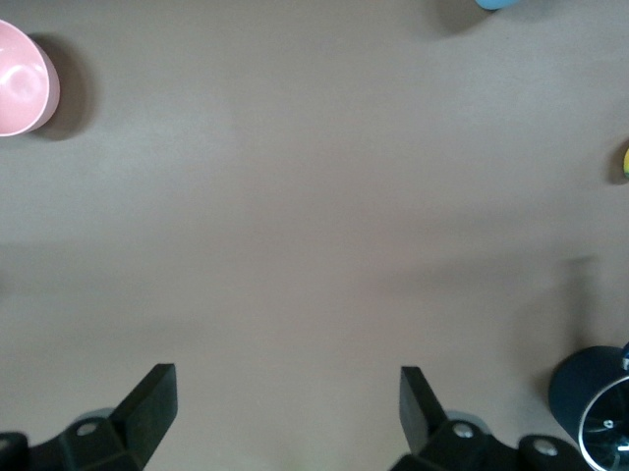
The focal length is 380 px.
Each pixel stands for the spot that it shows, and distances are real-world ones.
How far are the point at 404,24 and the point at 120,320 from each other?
58.7cm

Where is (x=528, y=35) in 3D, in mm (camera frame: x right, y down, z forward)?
(279, -266, 497)

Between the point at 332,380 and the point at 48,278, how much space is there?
45.8cm

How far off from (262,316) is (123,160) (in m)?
0.300

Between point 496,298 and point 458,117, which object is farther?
point 496,298

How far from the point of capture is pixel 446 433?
104mm

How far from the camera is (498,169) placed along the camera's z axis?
532 millimetres

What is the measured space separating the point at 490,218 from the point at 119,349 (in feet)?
1.952

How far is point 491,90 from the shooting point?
511 mm

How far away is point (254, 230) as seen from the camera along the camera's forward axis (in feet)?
1.801

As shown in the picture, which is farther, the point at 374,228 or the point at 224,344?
the point at 224,344

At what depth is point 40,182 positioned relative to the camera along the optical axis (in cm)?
53.4

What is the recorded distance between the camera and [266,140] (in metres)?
0.524

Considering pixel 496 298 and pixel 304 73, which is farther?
pixel 496 298

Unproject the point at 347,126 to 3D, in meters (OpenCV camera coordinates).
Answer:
(0.042, -0.152, 0.520)

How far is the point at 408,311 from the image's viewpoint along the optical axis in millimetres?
575

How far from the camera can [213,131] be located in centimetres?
52.1
